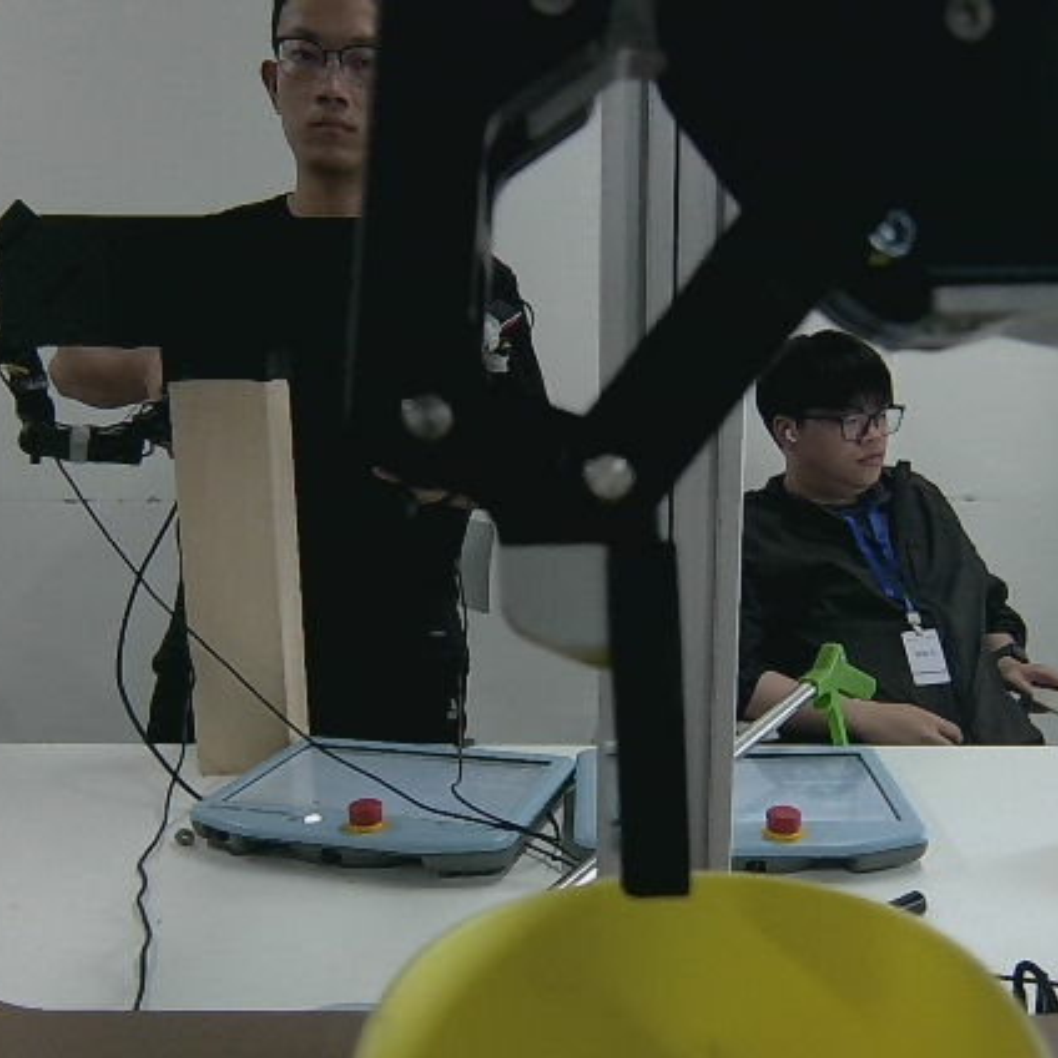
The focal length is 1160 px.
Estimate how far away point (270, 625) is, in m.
1.169
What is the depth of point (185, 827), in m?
1.064
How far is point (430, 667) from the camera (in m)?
1.508
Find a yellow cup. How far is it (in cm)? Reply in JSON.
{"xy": [769, 1036], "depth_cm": 21.9}
